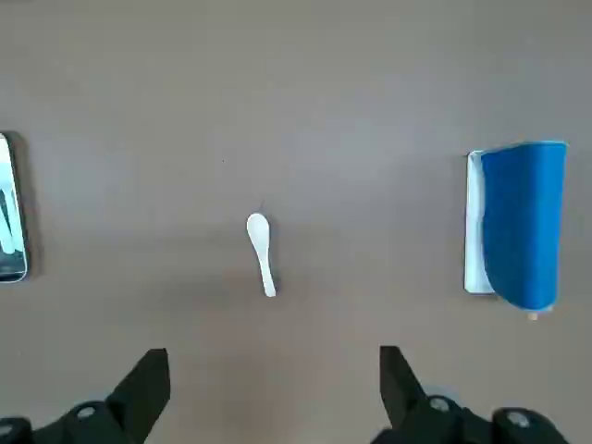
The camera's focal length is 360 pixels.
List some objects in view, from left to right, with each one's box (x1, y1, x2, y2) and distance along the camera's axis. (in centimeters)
- white plastic spoon: [247, 213, 276, 297]; 59.7 cm
- blue cloth: [481, 142, 566, 311]; 48.1 cm

